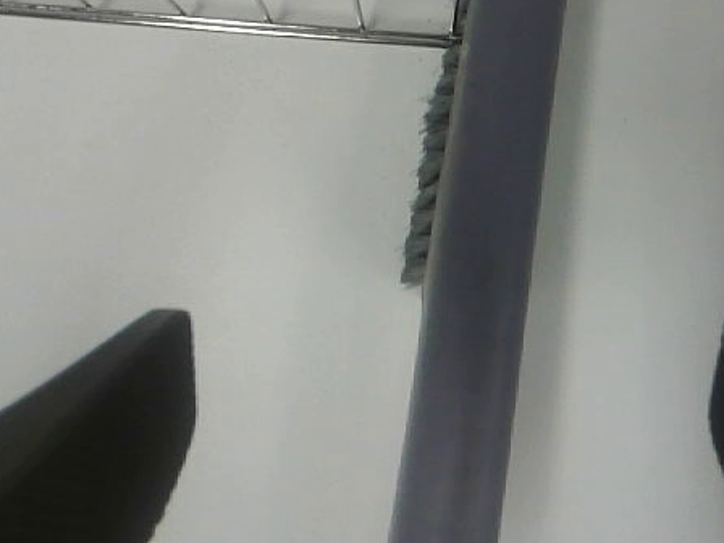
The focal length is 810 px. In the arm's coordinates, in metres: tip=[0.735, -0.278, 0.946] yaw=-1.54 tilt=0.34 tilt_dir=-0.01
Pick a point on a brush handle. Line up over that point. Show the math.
Brush handle: pixel (477, 280)
Going straight down, the gripper lands at: (438, 246)
Error right in the image: about 0.012 m
Error up in the image: about -0.009 m
Image right, in the arm's axes = (cos(yaw), sin(yaw)) = (cos(-1.54), sin(-1.54)) = (0.031, -1.000)
Image up, in the arm's axes = (-sin(yaw), cos(yaw)) = (1.000, 0.031)
Move = error right * image right + error up * image up = 0.012 * (0.031, -1.000) + (-0.009) * (1.000, 0.031) = (-0.009, -0.012) m
Goal = tip + move = (0.735, -0.278) + (-0.009, -0.012) = (0.726, -0.290) m
Length of the move = sqrt((-0.009)^2 + (-0.012)^2) = 0.015 m
Lined up before the move (within 0.02 m)? 0.015 < 0.02, so yes
